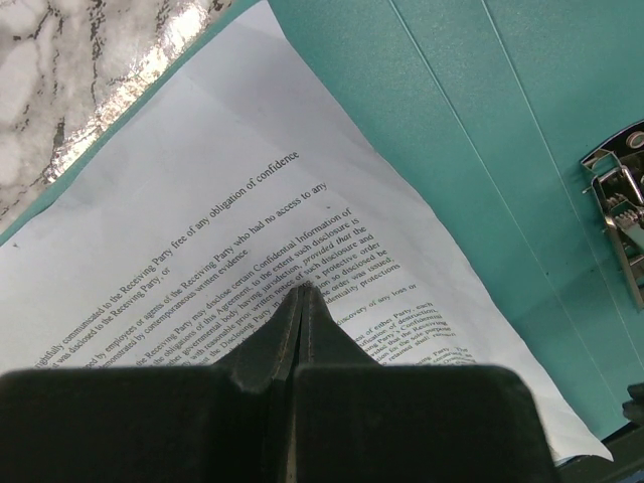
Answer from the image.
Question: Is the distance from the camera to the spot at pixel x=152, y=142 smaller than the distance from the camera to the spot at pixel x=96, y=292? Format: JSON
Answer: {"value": true}

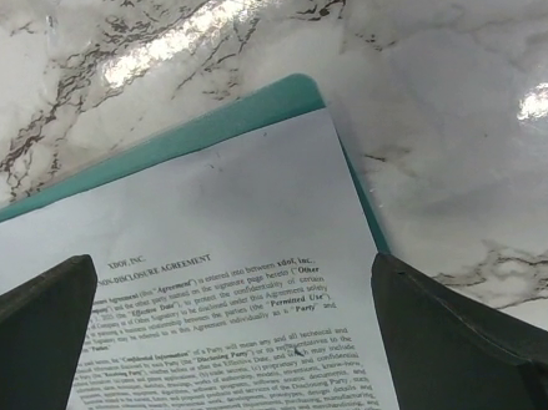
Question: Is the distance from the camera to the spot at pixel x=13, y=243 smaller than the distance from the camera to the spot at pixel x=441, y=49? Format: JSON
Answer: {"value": false}

